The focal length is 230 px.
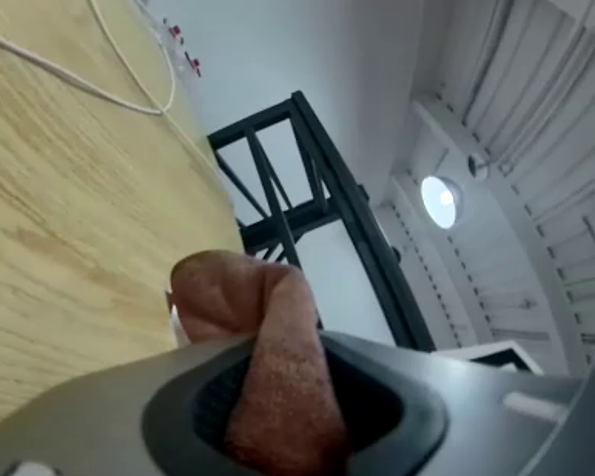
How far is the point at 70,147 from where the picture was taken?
0.283 feet

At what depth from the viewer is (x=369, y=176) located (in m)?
3.50

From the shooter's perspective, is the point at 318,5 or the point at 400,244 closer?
the point at 318,5

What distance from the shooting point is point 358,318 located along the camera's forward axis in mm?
3818

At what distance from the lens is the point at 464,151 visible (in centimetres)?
191.2

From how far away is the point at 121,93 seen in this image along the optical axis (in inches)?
5.50

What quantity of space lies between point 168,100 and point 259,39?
5.424ft

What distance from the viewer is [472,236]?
266.3 cm

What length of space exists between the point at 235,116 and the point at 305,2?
108.8cm

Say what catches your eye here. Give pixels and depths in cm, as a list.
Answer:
- cloth (278, 364): 7.9 cm

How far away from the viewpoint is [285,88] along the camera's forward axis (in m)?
1.76

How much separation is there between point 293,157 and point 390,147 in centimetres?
144.6

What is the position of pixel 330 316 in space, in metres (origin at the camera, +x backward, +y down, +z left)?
(-3.948, 1.365, -0.578)

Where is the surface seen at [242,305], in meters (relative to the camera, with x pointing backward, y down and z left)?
(-0.110, 0.033, 0.026)

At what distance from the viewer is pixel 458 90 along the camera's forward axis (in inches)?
71.61

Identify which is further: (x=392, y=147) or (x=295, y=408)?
(x=392, y=147)

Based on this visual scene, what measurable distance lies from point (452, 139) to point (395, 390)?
8.670 feet
